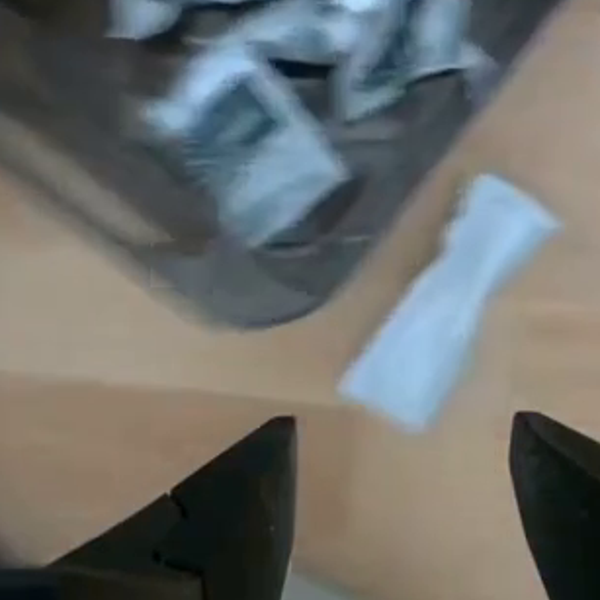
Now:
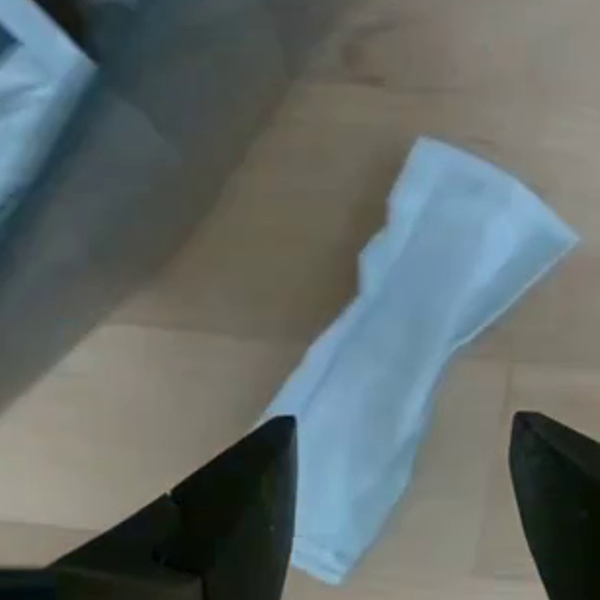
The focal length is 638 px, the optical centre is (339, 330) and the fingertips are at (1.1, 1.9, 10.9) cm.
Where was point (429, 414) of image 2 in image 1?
[475, 325]
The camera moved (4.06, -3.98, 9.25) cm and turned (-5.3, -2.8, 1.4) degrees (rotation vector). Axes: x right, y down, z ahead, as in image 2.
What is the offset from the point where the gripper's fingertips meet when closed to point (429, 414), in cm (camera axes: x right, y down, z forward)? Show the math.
Same point in image 1: (475, 325)
Lens distortion: small
Without the rotation = (475, 325) rotated by (5.3, 2.8, -1.4) degrees = (508, 262)
Parallax in y = 262 - 414 = -152 px
Pixels from centre = 262 - 330 = -68 px
Depth = (focal length * move down - pixels from centre * move ahead) / parallax = (638 * (-3.98) - (-68) * 9.25) / (-152) = (-2539.24 - (-629)) / (-152) = -1910.24 / (-152) = 12.6 cm
Right of the camera = (x - centre x) * depth / focal length = (429 - 339) * 12.6 / 638 = 1.8 cm
Down from the camera = (y - centre y) * depth / focal length = (414 - 330) * 12.6 / 638 = 1.7 cm
From the fingertips = (right, down, depth) - fingertips = (1.8, 1.7, 12.6) - (1.1, 1.9, 10.9) = (0.7, -0.2, 1.7) cm
Between the fingers? no
